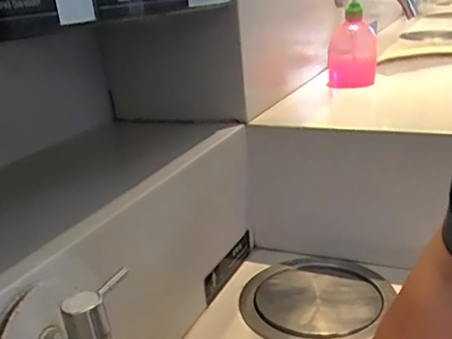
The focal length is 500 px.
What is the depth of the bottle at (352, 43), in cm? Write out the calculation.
Edges: (353, 0), (353, 88)
Actual size: about 15.7 cm
Size in the image = 88 - 0 = 88 px
Depth = focal length * actual size / size in the image = 500 * 15.7 / 88 = 89.2 cm
